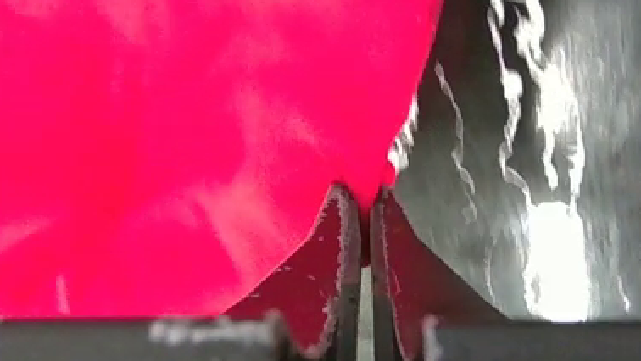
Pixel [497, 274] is 0.0 inches above the table.
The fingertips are 4.5 inches off the table.
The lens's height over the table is 10.1 inches.
